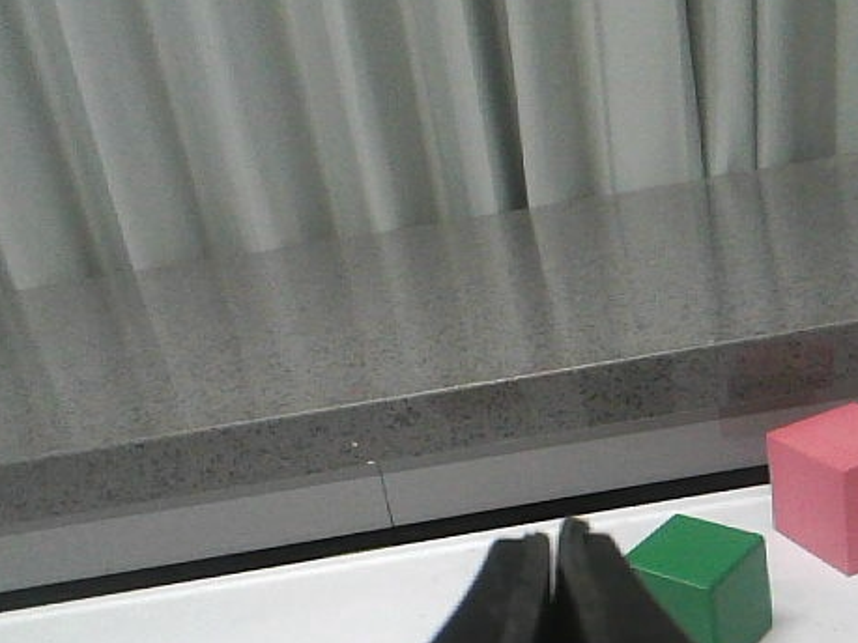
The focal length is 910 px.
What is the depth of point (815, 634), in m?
0.425
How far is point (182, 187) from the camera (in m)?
1.122
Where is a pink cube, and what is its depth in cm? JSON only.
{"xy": [855, 470], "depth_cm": 44.5}
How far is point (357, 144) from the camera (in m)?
1.087
